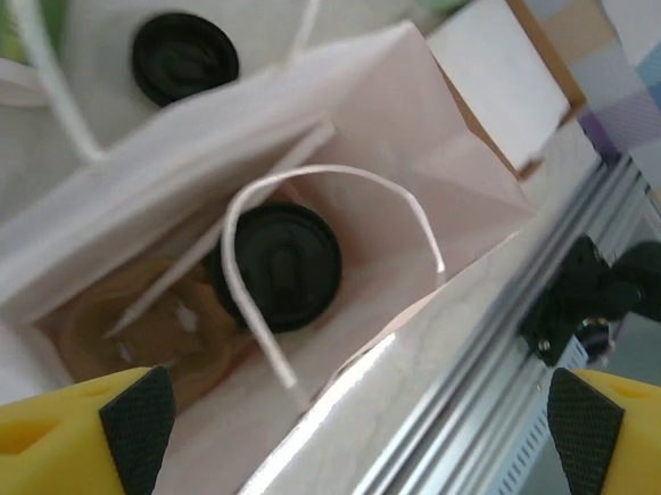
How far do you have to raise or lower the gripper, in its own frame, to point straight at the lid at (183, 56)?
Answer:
3.2 centimeters up.
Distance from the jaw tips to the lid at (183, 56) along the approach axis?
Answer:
Around 35.6 centimeters.
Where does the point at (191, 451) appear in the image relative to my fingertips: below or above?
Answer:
Below.
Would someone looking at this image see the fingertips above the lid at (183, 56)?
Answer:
No.
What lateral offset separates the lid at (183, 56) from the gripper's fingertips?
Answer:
15.6 centimeters left.
